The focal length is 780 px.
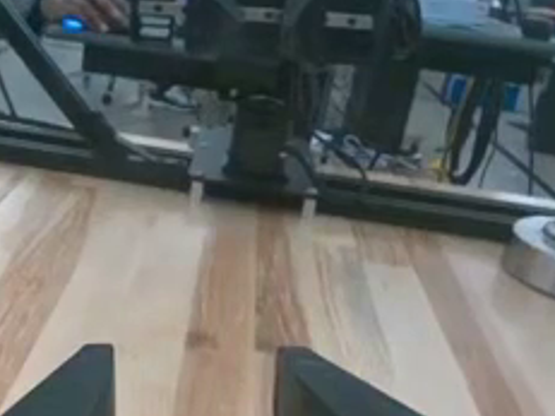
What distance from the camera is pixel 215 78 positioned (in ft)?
2.434

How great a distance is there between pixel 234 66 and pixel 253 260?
0.200m

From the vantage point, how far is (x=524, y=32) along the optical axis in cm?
125.5

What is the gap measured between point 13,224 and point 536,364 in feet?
1.287

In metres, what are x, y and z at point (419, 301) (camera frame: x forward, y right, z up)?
(0.618, 0.103, -0.071)

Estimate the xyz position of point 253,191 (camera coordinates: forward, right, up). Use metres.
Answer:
(0.749, -0.025, 0.016)

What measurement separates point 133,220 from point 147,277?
0.114m

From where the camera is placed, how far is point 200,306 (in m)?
0.534

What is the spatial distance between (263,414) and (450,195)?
463mm

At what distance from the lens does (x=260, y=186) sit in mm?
747

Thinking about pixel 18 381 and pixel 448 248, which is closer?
pixel 18 381

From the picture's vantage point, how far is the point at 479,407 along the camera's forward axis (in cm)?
48.4

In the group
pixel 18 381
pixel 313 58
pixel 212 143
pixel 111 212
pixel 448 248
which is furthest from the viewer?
pixel 212 143

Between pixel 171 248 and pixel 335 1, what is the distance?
0.729ft

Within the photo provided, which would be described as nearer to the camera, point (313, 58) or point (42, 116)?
point (313, 58)

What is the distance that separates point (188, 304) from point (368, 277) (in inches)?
6.63

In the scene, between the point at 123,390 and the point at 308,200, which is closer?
the point at 123,390

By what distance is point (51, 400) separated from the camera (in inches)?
3.21

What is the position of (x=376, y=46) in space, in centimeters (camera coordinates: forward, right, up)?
(59.5, 6.8, 11.6)

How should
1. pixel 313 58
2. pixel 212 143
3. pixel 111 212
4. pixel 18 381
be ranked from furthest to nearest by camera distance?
pixel 212 143 → pixel 111 212 → pixel 313 58 → pixel 18 381

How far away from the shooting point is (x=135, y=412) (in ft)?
1.321

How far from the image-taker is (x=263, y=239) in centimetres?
67.7

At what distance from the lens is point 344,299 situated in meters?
0.591
